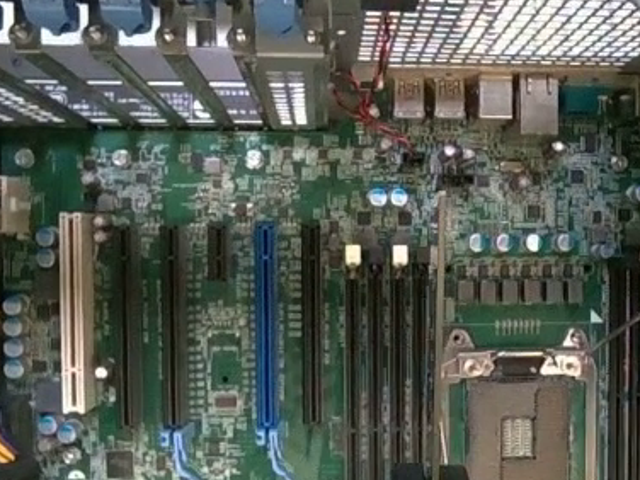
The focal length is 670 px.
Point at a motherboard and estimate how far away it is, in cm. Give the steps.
Pixel: (261, 319)
Edges: (8, 379), (610, 331)
Size in pixels = √((610 − 8)² + (379 − 331)²) = 604 px
Physical size ≈ 27.3 cm
Distance from the camera = focal length × physical size ÷ size in pixels = 670 × 27.3 ÷ 604 = 30.3 cm
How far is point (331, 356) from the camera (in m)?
0.31
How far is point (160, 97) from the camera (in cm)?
24.9
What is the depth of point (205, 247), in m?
0.30
